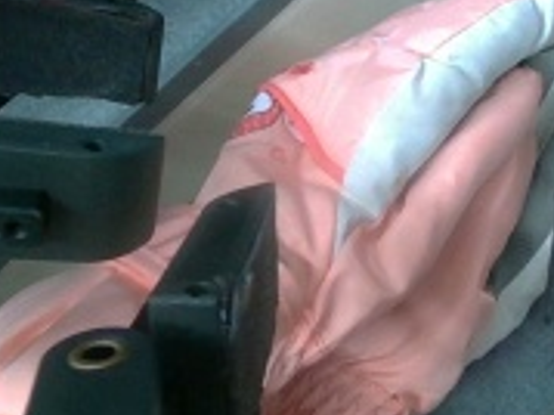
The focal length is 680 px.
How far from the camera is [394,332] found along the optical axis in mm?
168

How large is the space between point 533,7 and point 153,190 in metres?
0.113

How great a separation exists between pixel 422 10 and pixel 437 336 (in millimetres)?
87

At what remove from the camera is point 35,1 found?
0.146 metres

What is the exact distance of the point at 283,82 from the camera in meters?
0.183

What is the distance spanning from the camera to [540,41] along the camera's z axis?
0.173 m

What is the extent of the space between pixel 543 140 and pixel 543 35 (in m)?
0.049

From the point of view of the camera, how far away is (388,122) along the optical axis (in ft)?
0.522

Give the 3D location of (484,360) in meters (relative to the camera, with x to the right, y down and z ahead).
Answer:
(0.068, 0.050, 0.213)

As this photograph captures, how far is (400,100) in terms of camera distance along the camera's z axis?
0.160 metres

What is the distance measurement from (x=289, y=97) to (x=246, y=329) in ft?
0.366

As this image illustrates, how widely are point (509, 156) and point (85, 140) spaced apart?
4.53 inches

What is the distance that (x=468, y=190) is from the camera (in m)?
0.165

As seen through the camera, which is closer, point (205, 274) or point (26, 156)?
point (205, 274)

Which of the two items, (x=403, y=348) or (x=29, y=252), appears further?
(x=403, y=348)

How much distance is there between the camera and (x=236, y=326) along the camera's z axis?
0.071 m

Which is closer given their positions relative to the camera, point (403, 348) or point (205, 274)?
point (205, 274)

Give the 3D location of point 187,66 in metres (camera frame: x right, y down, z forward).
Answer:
(-0.031, -0.050, 0.244)

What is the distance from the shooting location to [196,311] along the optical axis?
0.221ft

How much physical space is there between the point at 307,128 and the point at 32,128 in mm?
76

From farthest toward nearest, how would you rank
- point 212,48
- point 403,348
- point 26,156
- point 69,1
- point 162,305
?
point 212,48 > point 403,348 > point 69,1 > point 26,156 > point 162,305

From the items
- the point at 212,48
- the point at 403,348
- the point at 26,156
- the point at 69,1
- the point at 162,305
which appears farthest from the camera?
the point at 212,48

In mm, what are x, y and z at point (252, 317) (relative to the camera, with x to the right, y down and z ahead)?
(-3, 13, 79)
